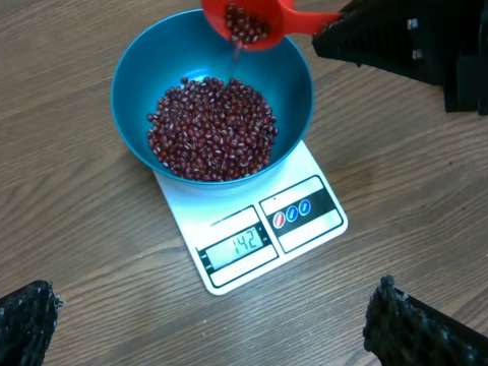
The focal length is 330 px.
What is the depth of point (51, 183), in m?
0.356
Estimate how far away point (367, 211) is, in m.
0.343
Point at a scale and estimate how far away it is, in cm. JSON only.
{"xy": [252, 223], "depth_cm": 32.0}
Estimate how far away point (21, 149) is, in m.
0.369
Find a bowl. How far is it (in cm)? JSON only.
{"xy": [178, 50], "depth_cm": 32.3}
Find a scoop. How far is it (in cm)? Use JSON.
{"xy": [289, 20], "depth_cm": 21.5}
